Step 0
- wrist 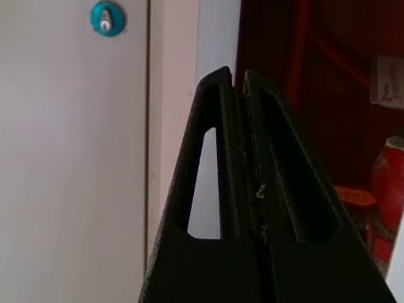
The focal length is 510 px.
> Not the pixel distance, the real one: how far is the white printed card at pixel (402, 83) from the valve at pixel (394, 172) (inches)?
3.8
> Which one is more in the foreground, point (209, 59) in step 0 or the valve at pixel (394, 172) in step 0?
point (209, 59) in step 0
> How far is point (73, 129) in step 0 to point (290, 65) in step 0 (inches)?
15.7
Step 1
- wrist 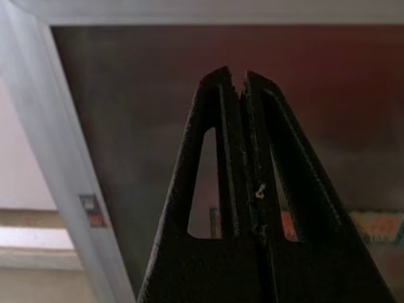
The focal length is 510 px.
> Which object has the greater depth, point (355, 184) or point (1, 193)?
point (1, 193)
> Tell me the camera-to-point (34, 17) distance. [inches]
19.2
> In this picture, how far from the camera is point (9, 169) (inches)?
42.4
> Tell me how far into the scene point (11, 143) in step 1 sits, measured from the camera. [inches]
39.7
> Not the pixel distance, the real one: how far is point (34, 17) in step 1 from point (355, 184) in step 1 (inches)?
17.5
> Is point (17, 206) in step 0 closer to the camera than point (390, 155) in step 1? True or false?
false
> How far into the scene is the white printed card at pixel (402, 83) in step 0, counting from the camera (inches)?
19.5
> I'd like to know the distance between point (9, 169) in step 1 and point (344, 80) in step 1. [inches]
30.5
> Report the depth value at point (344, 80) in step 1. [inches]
21.1
